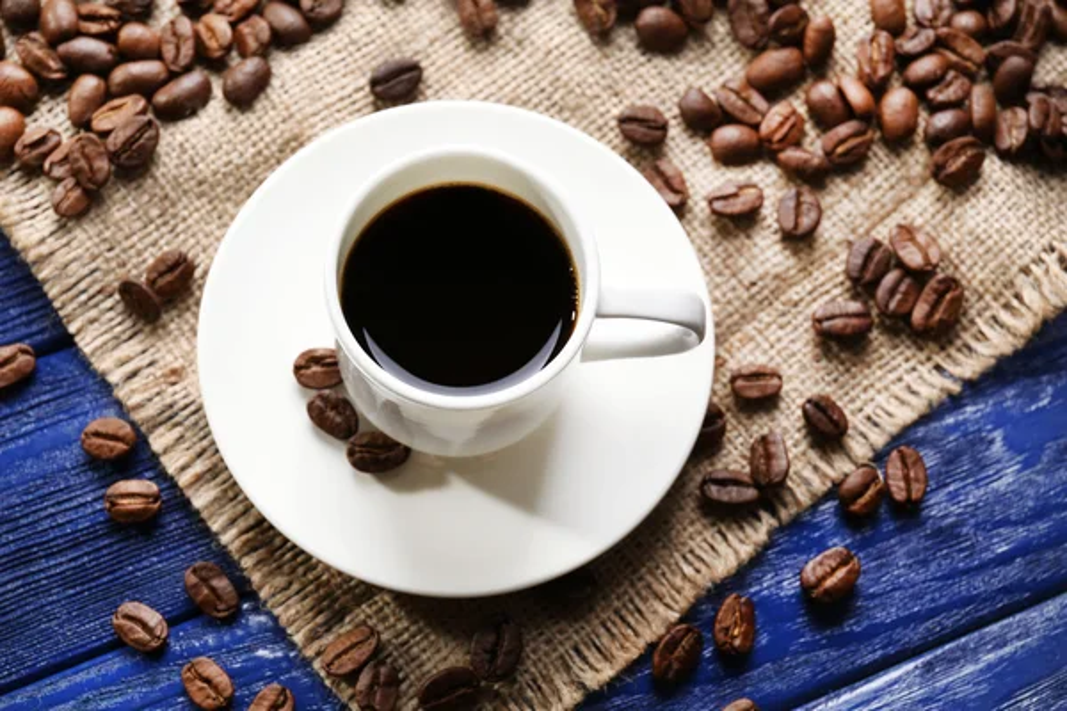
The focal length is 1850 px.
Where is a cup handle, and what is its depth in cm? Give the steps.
Position in the image: (649, 311)
Edges: (585, 343), (706, 313)
Span in the image = √((706 - 585)² + (343 - 313)²) = 125 px
True span ≈ 3.0 cm
Depth = focal length × true span / span in the image = 1850 × 3.0 / 125 = 44.4 cm
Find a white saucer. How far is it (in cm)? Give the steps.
Position in the image: (431, 493)
Edges: (210, 279), (676, 471)
Span in the image = √((676 - 210)² + (471 - 279)²) = 504 px
True span ≈ 13.7 cm
Depth = focal length × true span / span in the image = 1850 × 13.7 / 504 = 50.3 cm
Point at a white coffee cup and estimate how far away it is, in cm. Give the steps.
Position in the image: (518, 399)
Edges: (336, 345), (699, 295)
Span in the image = √((699 - 336)² + (345 - 295)²) = 366 px
True span ≈ 9.2 cm
Depth = focal length × true span / span in the image = 1850 × 9.2 / 366 = 46.5 cm
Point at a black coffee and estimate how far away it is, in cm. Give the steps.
Position in the image: (459, 288)
Edges: (342, 279), (577, 297)
Span in the image = √((577 - 342)² + (297 - 279)²) = 236 px
True span ≈ 6.0 cm
Depth = focal length × true span / span in the image = 1850 × 6.0 / 236 = 47.0 cm
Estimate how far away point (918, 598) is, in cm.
55.9
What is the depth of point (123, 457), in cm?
55.2
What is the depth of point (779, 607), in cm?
55.7
